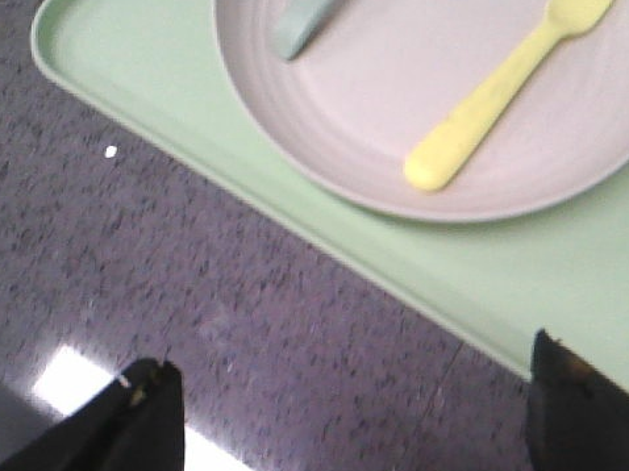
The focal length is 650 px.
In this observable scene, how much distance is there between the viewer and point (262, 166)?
1.028 feet

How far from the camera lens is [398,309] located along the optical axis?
290mm

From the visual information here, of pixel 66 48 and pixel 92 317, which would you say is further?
pixel 66 48

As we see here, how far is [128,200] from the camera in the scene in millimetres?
315

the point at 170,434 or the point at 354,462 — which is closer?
the point at 170,434

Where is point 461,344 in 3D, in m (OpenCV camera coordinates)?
(0.064, 0.048, 0.283)

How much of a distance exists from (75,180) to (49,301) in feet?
0.196

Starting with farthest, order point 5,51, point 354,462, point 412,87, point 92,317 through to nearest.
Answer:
point 5,51 > point 412,87 > point 92,317 > point 354,462

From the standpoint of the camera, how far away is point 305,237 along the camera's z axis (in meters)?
0.294

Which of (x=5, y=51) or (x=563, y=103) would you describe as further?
(x=5, y=51)

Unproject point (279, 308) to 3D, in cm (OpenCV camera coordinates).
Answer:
(-1.6, 3.3, 29.4)

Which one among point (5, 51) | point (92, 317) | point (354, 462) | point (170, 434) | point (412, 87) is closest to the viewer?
point (170, 434)

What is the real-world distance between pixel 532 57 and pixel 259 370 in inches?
7.81

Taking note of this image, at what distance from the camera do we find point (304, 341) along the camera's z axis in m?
0.289

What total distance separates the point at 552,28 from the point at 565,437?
10.73 inches

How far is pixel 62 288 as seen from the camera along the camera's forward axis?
303 millimetres

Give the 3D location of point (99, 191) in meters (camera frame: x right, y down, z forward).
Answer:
(-0.104, -0.021, 0.317)

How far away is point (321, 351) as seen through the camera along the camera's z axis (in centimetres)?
28.7

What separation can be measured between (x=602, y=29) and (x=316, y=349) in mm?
216

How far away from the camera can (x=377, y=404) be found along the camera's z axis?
278 mm

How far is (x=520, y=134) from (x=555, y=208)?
0.040 m

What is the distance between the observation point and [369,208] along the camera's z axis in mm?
304

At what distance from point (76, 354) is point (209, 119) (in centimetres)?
12.6
